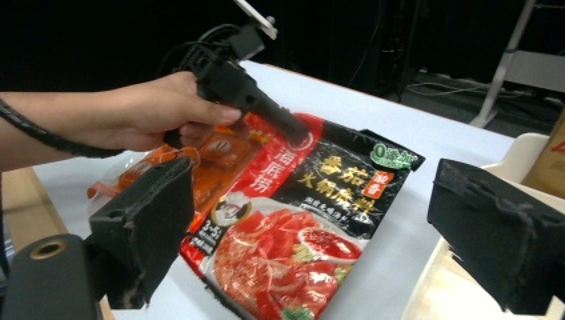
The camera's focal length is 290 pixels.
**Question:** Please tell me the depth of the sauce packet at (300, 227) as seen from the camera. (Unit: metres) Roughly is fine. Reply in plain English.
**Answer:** About 0.25 meters from the camera.

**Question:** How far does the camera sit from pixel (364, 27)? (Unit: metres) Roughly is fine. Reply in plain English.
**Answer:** Maybe 1.44 meters.

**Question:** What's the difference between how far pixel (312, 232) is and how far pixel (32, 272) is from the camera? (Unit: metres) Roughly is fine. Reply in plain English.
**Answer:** Pixel (312, 232) sits 0.19 meters further back.

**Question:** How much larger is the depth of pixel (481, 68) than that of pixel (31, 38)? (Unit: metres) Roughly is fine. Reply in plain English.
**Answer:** Pixel (481, 68) is farther by 0.99 meters.

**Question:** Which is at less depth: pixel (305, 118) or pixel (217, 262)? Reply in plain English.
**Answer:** That would be pixel (217, 262).

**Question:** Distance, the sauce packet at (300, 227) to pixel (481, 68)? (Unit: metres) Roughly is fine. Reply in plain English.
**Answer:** It's about 2.16 meters.

